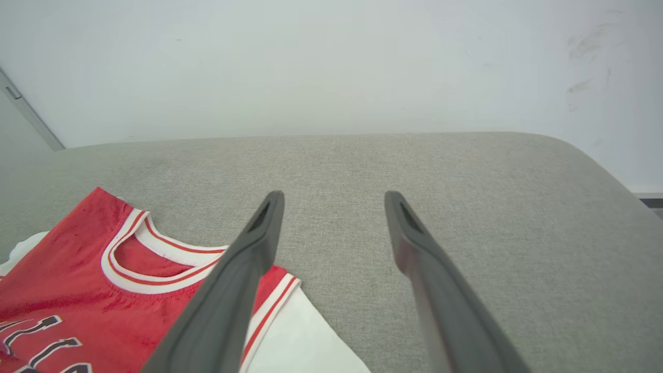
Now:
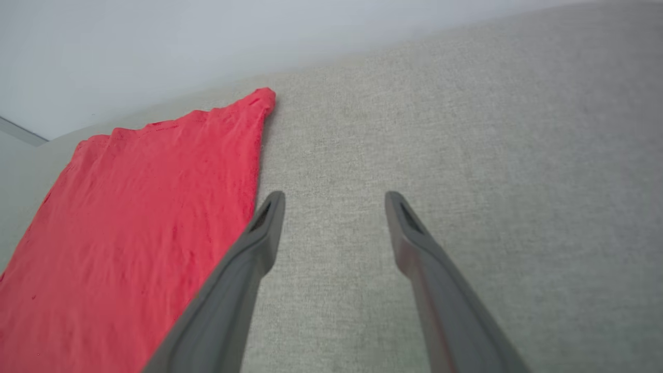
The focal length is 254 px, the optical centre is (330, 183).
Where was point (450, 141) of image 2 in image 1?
[438, 180]
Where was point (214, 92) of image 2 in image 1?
[271, 137]
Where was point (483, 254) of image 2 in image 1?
[459, 233]
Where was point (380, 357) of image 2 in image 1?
[402, 279]
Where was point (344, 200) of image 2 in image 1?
[374, 200]
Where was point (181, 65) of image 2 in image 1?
[233, 119]
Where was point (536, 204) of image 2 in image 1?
[487, 213]
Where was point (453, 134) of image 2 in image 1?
[439, 177]
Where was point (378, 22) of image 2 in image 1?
[385, 123]
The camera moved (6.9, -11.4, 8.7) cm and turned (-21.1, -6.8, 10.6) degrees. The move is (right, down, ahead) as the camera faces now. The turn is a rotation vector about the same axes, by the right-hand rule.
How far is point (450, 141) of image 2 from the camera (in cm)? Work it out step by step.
Same point in image 1: (438, 180)
Lens distortion: small
Corrected for the turn = (438, 180) rotated by (21.1, 6.8, -10.6) degrees = (476, 51)
Shift in y = 51 - 141 = -90 px
Pixels from centre = 51 - 183 = -132 px
Depth = (focal length * move down - pixels from centre * move ahead) / shift = (254 * (-11.4) - (-132) * 8.7) / (-90) = (-2895.6 - (-1148.4)) / (-90) = -1747.2 / (-90) = 19.4 cm
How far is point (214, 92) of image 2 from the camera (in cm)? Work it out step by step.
Same point in image 1: (271, 137)
Lens distortion: small
Corrected for the turn = (271, 137) rotated by (21.1, 6.8, -10.6) degrees = (279, 42)
Shift in x = 279 - 214 = 65 px
Pixels from centre = 279 - 330 = -51 px
Depth = (focal length * move right - pixels from centre * move ahead) / shift = (254 * 6.9 - (-51) * 8.7) / 65 = (1752.6 - (-443.7)) / 65 = 2196.3 / 65 = 33.8 cm
